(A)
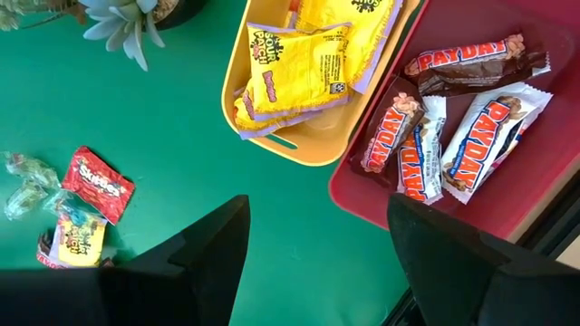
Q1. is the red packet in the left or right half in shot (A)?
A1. left

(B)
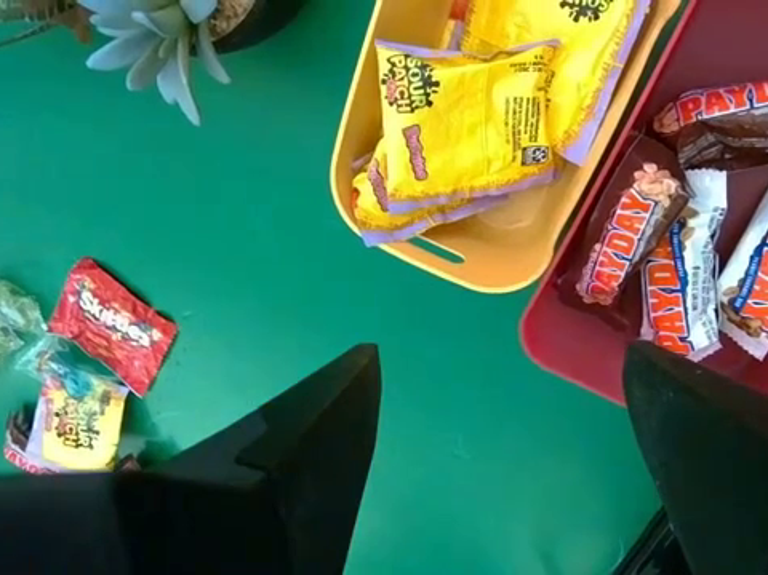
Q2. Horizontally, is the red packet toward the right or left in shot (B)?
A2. left

